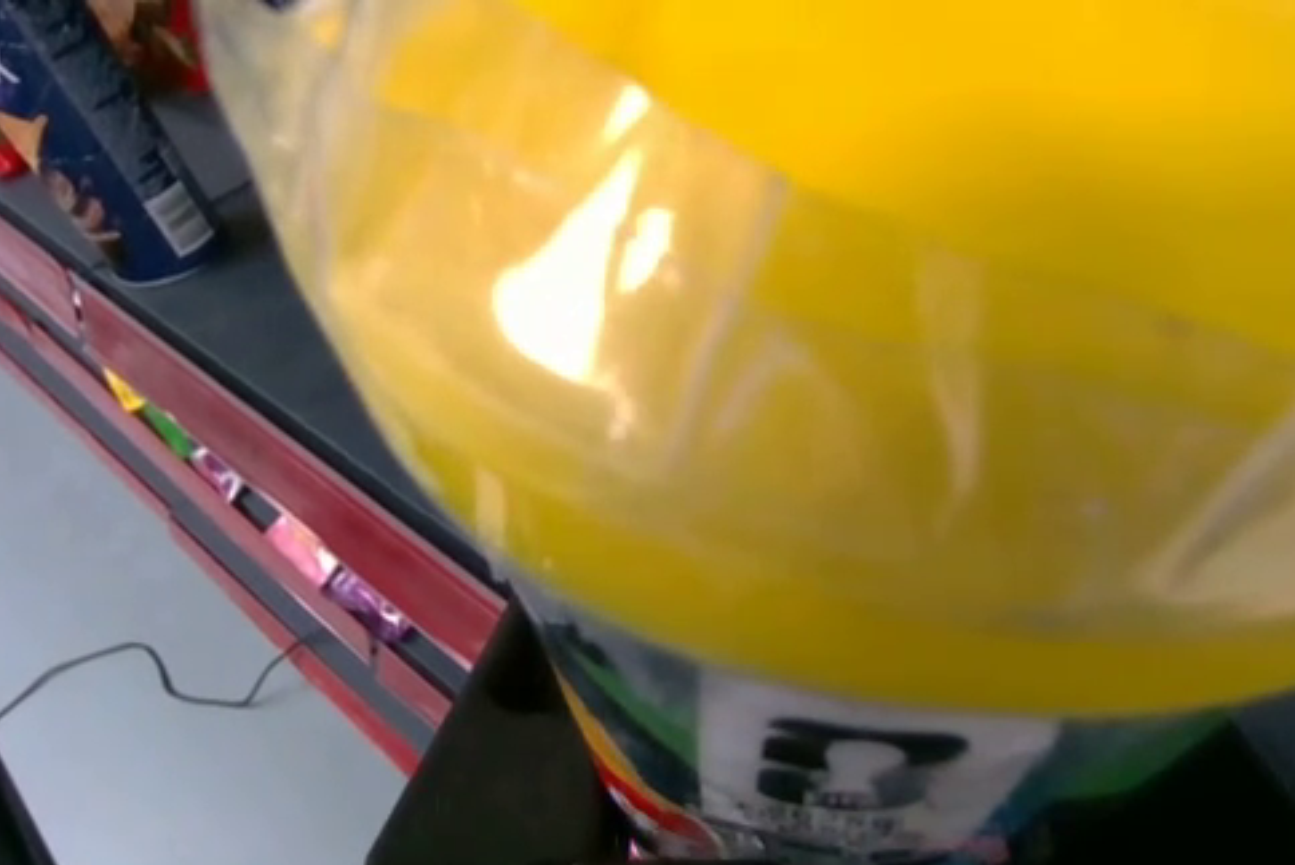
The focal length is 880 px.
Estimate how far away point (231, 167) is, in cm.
56.7
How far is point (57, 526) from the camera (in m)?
1.605
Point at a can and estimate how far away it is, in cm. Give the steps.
Pixel: (28, 52)
Edges: (25, 156), (126, 72)
Size in the image = sqrt((126 - 25)**2 + (156 - 72)**2) = 131 px
Real size ~ 6.4 cm
Distance = focal length * real size / size in the image = 880 * 6.4 / 131 = 43.0 cm
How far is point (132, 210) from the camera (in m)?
0.454
